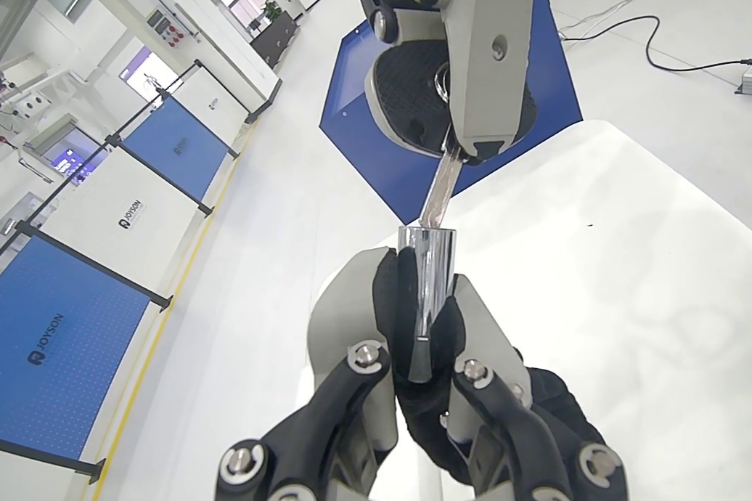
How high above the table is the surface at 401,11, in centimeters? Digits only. 34.5
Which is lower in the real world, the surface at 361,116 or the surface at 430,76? surface at 361,116
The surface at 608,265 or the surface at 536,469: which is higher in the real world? surface at 536,469
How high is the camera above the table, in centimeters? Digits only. 36.5
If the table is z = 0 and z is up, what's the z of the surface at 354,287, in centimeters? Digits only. 30.9
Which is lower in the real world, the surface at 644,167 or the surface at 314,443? surface at 644,167
